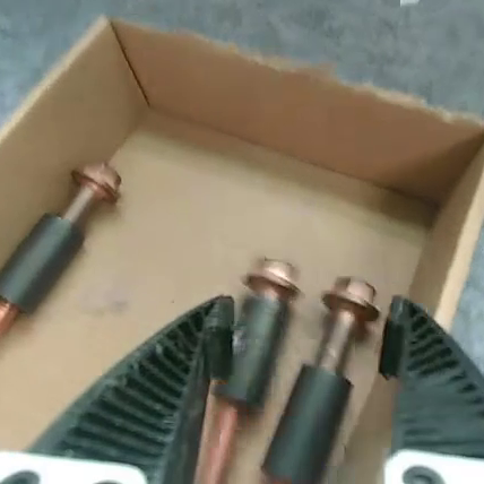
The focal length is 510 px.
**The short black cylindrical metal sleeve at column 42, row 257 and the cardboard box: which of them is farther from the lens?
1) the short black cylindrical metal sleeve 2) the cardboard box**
2) the cardboard box

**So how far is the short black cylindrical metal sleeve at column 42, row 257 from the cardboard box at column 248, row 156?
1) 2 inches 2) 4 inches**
2) 4 inches

